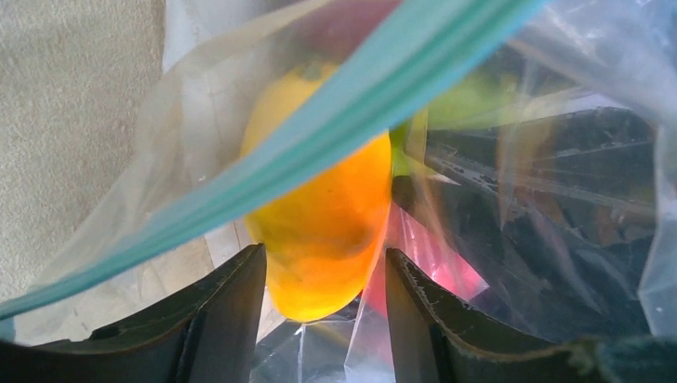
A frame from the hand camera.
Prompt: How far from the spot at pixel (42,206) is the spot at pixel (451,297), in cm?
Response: Around 11.5 centimetres, point to point.

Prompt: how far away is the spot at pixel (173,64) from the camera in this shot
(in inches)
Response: That's 4.9 inches.

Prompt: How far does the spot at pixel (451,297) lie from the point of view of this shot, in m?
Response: 0.095 metres from the camera.

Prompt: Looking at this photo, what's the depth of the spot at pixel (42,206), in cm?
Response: It's about 11.5 centimetres away.

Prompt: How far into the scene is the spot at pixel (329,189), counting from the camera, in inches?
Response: I'd say 5.1 inches.

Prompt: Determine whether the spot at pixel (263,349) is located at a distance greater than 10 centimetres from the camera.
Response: yes

